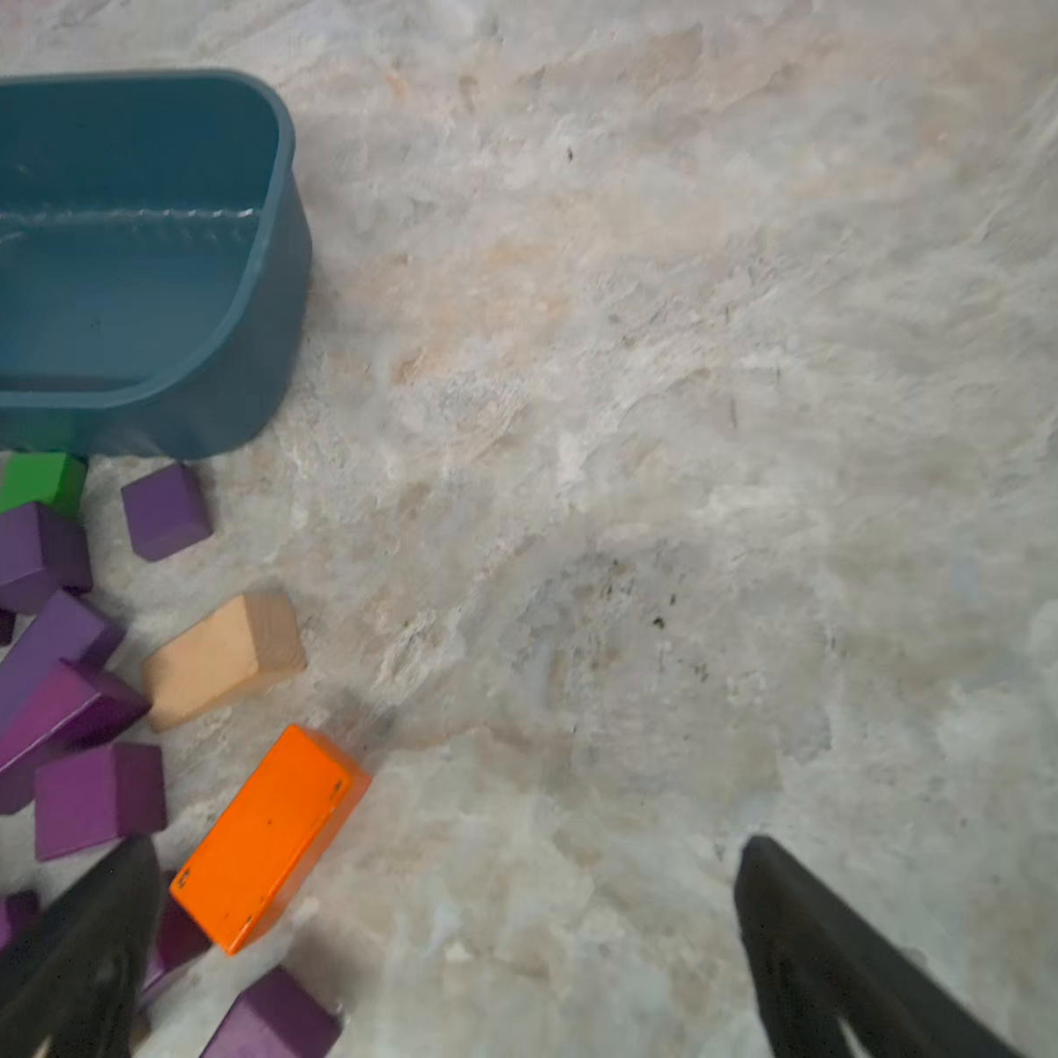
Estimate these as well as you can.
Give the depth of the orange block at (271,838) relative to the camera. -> 8.1in.
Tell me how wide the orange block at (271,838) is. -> 1.4in.
